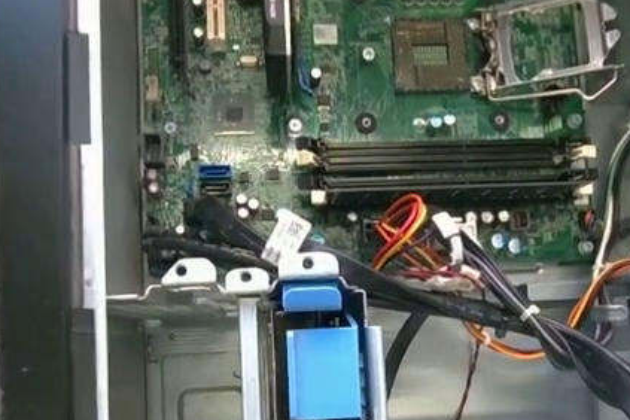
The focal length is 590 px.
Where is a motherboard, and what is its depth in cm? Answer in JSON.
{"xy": [317, 57], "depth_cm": 32.4}
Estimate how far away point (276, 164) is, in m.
0.32
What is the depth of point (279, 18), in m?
0.25
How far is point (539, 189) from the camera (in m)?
0.30
